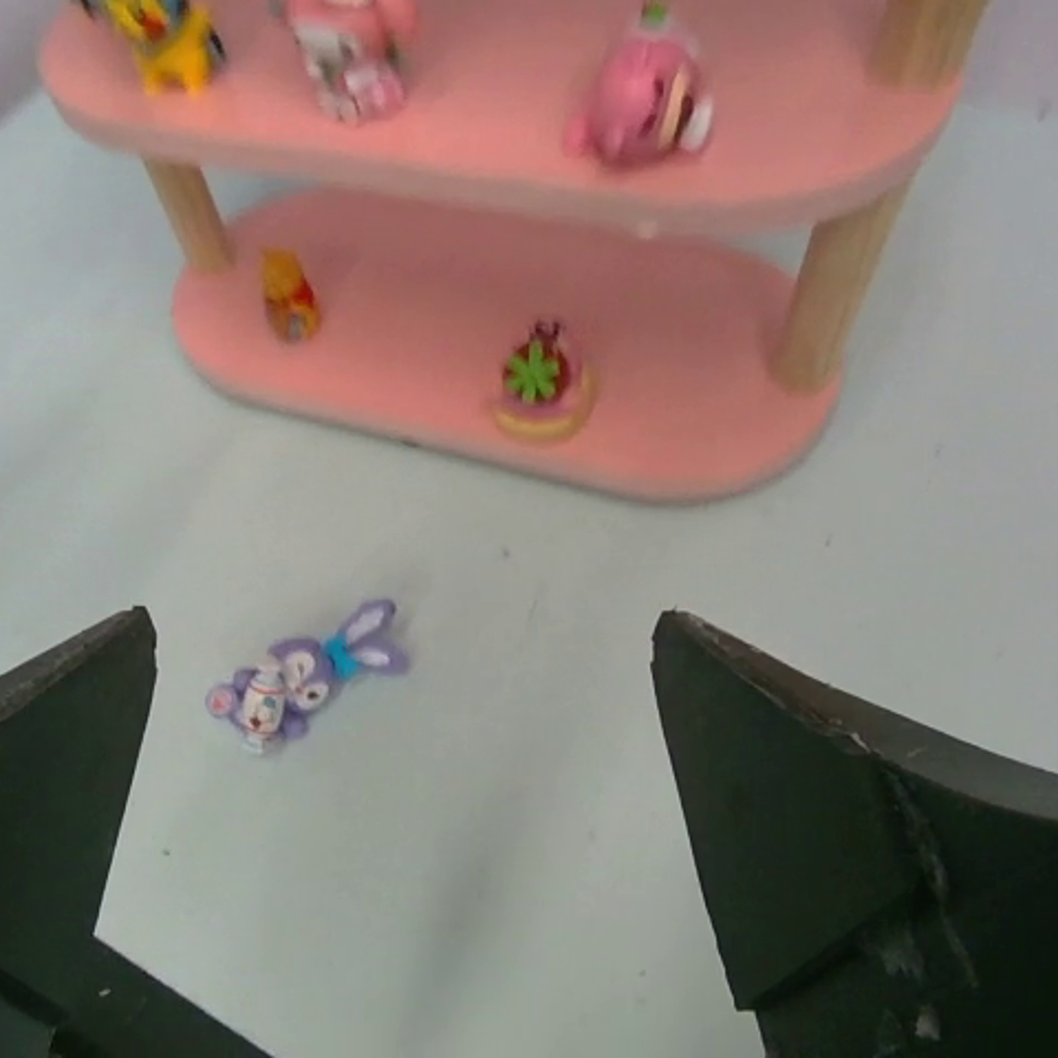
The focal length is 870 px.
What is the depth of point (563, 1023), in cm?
32.9
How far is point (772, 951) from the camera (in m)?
0.101
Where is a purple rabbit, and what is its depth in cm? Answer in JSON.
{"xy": [270, 699], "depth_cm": 37.7}
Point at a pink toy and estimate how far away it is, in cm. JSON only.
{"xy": [646, 111], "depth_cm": 26.9}
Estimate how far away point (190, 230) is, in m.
0.515
